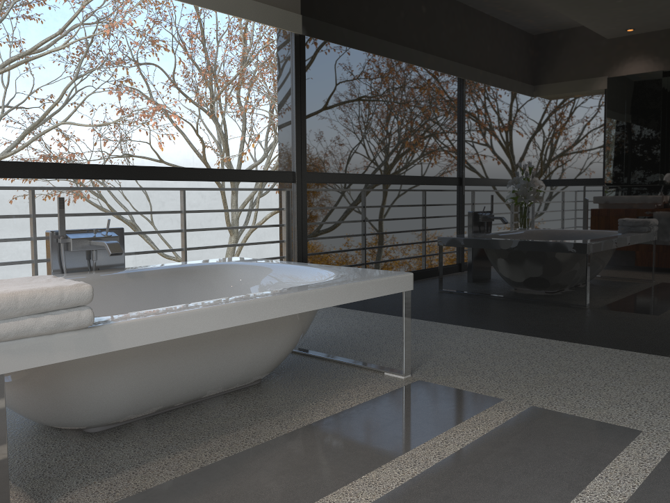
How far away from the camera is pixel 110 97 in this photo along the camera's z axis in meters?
5.37

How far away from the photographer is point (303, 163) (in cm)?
502

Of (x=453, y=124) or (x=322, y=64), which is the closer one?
(x=453, y=124)

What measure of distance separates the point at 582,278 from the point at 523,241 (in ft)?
1.38

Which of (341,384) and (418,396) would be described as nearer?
(418,396)

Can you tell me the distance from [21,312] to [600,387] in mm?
2406

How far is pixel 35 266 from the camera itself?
5999 mm

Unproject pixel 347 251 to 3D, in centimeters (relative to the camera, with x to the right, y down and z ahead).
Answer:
(10, 0, 478)

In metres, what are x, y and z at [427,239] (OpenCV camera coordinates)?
(0.64, -0.08, 4.29)

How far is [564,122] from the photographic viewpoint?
3610 mm

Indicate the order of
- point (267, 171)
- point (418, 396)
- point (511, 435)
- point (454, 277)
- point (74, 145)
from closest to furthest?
point (511, 435), point (418, 396), point (454, 277), point (267, 171), point (74, 145)

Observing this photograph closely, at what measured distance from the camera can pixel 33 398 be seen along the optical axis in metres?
2.07

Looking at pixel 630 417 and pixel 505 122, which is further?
pixel 505 122

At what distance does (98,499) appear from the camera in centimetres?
180

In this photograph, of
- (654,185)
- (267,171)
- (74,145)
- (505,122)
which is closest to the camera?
(654,185)

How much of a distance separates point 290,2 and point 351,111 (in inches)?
41.1

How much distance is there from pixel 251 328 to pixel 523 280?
6.63ft

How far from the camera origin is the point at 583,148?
355cm

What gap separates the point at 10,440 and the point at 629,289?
3095mm

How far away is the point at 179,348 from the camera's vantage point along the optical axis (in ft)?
7.43

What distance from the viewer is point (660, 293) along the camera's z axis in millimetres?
3340

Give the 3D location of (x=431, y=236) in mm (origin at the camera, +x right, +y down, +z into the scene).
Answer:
(665, -101, 4267)

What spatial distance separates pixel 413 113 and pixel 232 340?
8.03 ft
